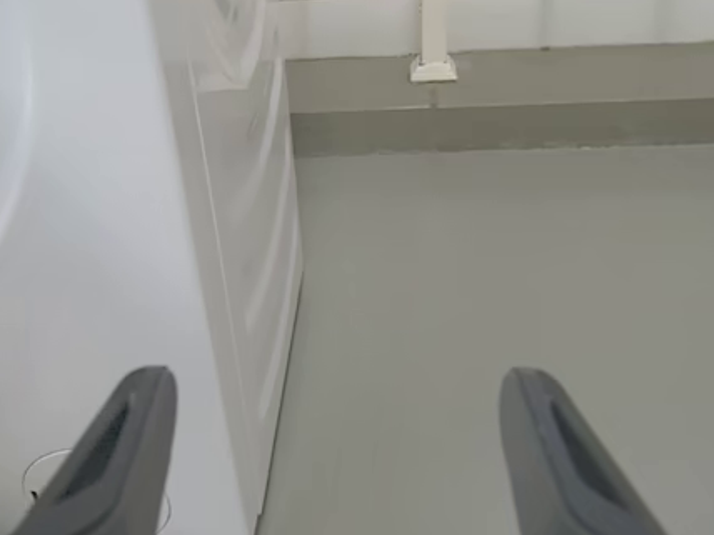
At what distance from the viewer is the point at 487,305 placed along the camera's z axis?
2.905ft

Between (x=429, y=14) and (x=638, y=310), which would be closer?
(x=638, y=310)

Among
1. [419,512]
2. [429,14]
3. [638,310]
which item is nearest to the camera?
[419,512]

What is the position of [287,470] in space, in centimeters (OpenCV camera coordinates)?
(-5.9, 17.0, 69.1)

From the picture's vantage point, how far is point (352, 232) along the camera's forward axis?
3.396 feet

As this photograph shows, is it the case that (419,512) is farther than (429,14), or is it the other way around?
(429,14)

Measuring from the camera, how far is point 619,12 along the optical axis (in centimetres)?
129.2

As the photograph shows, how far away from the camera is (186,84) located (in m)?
0.435

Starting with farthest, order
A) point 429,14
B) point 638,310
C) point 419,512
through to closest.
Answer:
point 429,14, point 638,310, point 419,512

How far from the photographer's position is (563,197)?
108.2 cm

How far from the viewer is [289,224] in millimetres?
817

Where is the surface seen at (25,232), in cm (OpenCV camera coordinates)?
(-18.3, -1.9, 44.6)

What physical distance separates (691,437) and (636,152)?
1.866 feet

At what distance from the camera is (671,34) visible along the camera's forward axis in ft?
4.282

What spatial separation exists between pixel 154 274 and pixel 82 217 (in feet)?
0.164

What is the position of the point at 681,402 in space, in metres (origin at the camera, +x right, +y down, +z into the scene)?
(0.282, 0.119, 0.743)

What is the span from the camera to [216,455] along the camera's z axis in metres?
0.540

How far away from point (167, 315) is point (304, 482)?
0.265 meters

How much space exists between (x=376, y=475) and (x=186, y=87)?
383 millimetres

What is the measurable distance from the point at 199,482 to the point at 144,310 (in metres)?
0.144

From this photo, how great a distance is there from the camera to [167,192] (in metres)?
0.429

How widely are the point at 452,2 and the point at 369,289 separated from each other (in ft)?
1.876
